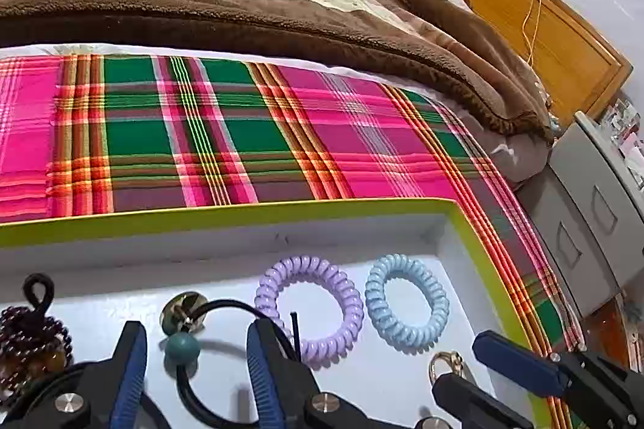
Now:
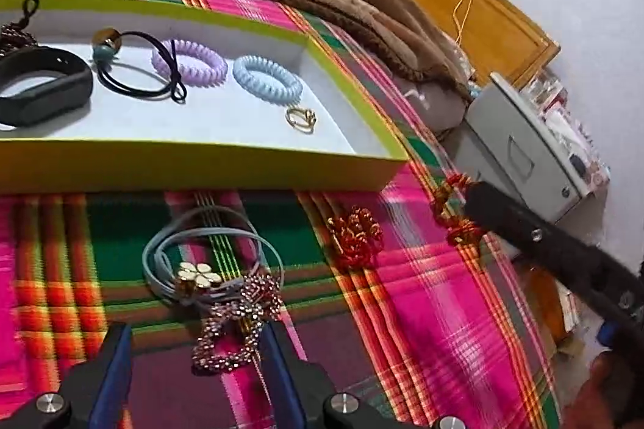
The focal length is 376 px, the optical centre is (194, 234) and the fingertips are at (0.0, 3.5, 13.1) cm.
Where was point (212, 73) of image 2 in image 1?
[345, 335]
